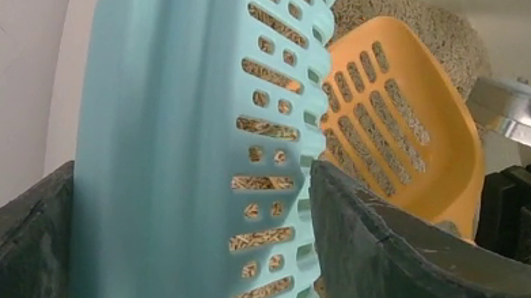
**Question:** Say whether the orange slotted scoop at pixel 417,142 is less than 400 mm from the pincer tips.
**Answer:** Yes.

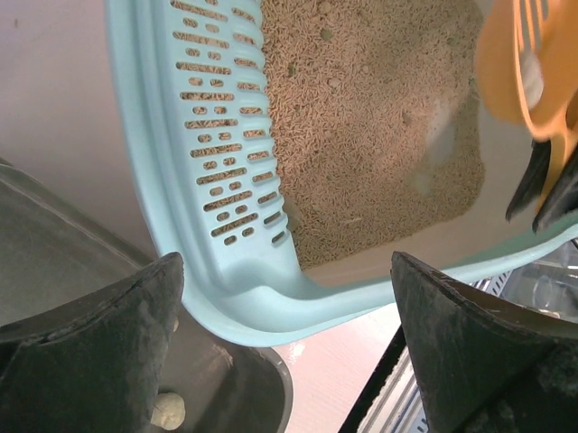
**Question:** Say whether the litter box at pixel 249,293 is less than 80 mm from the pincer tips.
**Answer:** Yes.

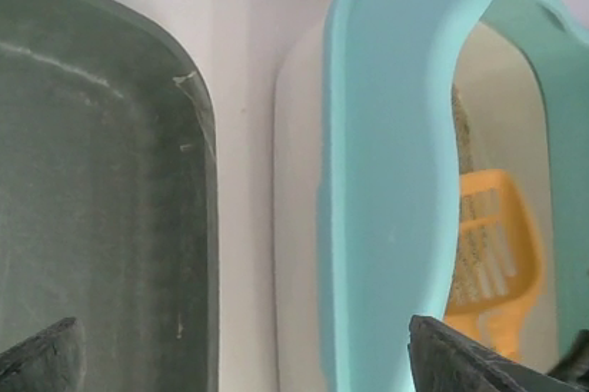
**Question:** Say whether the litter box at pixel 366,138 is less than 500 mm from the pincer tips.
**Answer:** Yes.

